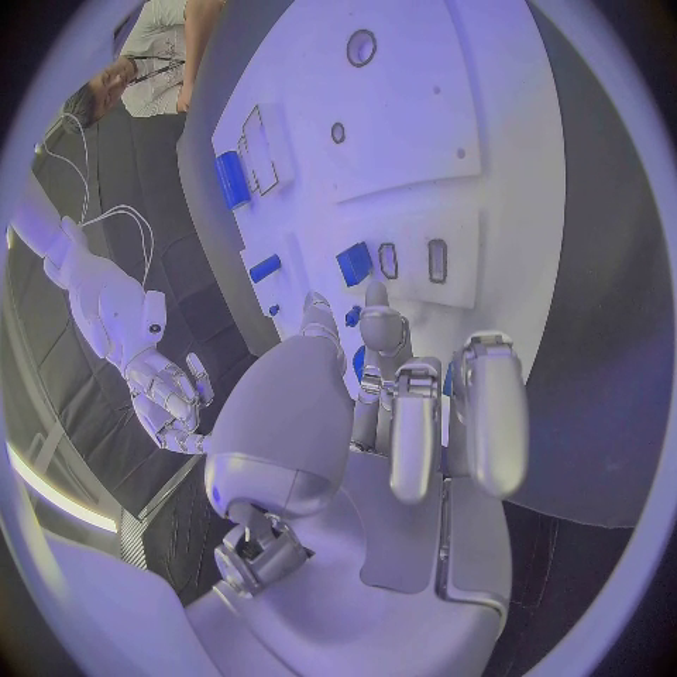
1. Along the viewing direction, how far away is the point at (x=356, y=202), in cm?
13.3
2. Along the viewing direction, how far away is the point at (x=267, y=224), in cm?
22.1
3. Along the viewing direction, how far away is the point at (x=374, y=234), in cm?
13.4
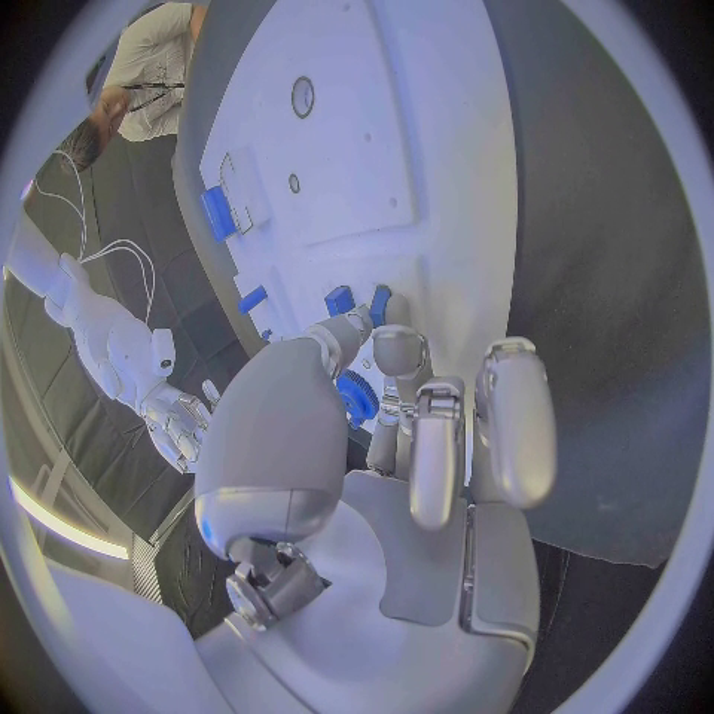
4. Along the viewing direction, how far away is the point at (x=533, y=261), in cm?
7.2
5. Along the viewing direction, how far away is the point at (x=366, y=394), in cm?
21.7
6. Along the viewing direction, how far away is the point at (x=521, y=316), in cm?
8.8
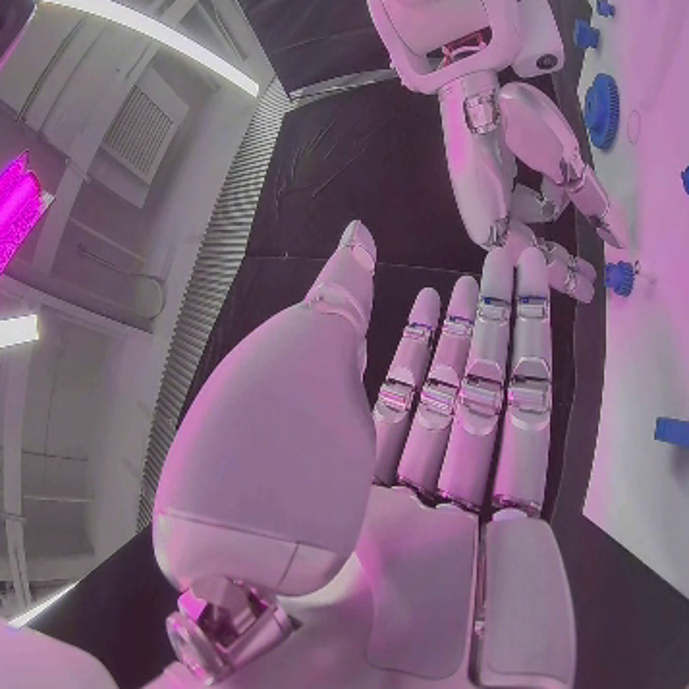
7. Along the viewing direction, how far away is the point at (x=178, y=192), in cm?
155.4
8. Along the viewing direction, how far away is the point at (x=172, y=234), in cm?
150.4
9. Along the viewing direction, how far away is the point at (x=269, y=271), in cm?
106.5
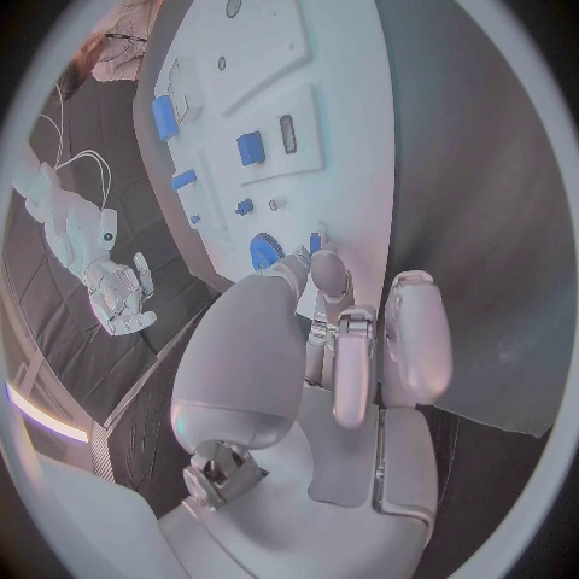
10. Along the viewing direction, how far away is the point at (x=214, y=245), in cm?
32.6
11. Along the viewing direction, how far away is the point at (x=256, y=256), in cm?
21.0
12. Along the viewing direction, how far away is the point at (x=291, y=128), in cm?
10.2
